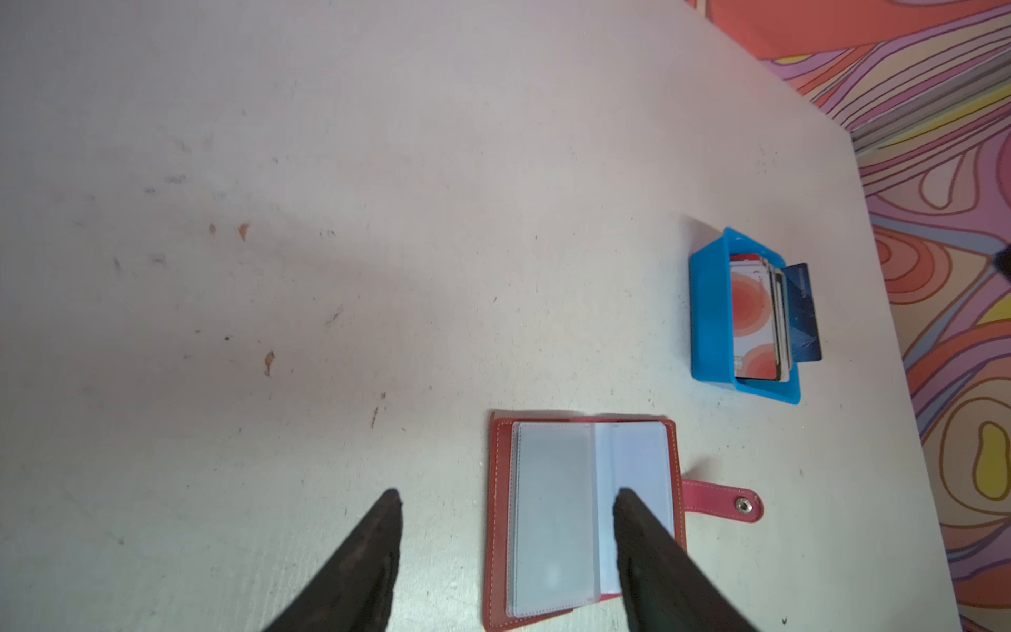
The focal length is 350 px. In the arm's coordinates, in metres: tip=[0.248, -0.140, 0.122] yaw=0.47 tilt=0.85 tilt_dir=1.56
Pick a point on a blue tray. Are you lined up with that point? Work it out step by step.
Blue tray: at (711, 262)
Where the gripper would land if it went straight down: (408, 465)
Gap right in the picture ≈ 0.244 m
Gap up in the picture ≈ 0.143 m
Picture right, in the arm's axes = (cos(yaw), sin(yaw)) = (cos(0.47), sin(0.47)) = (0.892, 0.453)
Picture up, in the arm's axes = (-sin(yaw), cos(yaw)) = (-0.453, 0.892)
Move = gap right × picture right + gap up × picture up = 0.244 × (0.892, 0.453) + 0.143 × (-0.453, 0.892) = (0.153, 0.238) m
Target = tip + move = (0.248, -0.140) + (0.153, 0.238) = (0.401, 0.098) m
Distance to move = √(0.153² + 0.238²) = 0.283 m
Lined up (within 0.02 m)? 0.283 ≥ 0.02, so no
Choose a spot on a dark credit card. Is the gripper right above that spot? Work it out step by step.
Dark credit card: at (805, 343)
Where the gripper would land if it went straight down: (408, 465)
Gap right in the picture ≈ 0.318 m
Gap up in the picture ≈ 0.077 m
Picture right, in the arm's axes = (cos(yaw), sin(yaw)) = (cos(0.47), sin(0.47)) = (0.892, 0.453)
Picture up, in the arm's axes = (-sin(yaw), cos(yaw)) = (-0.453, 0.892)
Move = gap right × picture right + gap up × picture up = 0.318 × (0.892, 0.453) + 0.077 × (-0.453, 0.892) = (0.249, 0.213) m
Target = tip + move = (0.248, -0.140) + (0.249, 0.213) = (0.497, 0.073) m
Distance to move = √(0.249² + 0.213²) = 0.328 m
Lined up (within 0.02 m)? 0.328 ≥ 0.02, so no
